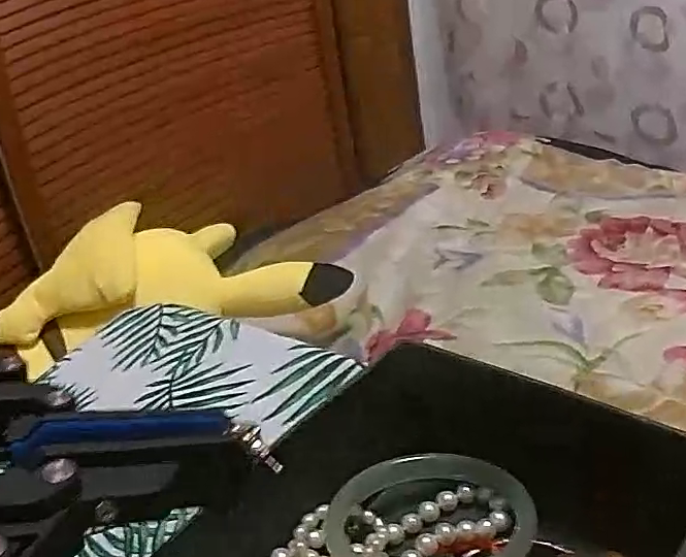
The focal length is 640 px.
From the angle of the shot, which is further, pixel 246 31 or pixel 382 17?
pixel 382 17

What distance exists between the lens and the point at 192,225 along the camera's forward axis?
1.146 m

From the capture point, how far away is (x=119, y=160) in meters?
1.015

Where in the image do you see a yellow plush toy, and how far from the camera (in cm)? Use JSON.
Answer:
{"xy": [143, 272], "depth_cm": 72.9}

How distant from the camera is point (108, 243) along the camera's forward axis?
719 mm

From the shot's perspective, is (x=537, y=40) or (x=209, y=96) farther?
(x=537, y=40)

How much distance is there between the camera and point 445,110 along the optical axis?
2361 mm

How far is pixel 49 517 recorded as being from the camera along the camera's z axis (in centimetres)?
11.3

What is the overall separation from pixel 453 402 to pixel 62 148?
0.906m

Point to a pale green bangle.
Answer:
(422, 462)

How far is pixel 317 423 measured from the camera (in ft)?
0.695

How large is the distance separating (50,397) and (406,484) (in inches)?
5.65

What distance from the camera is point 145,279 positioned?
72.8cm

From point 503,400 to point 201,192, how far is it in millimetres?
1020

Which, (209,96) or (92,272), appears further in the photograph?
(209,96)

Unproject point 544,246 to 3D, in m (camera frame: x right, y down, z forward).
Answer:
(0.330, -0.059, 1.025)

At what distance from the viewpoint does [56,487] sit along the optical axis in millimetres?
118

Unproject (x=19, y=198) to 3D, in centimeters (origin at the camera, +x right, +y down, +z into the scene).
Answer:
(-50.6, -14.6, 89.1)

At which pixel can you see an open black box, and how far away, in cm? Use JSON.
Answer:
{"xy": [628, 463], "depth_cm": 17.2}

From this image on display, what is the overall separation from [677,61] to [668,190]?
32.05 inches
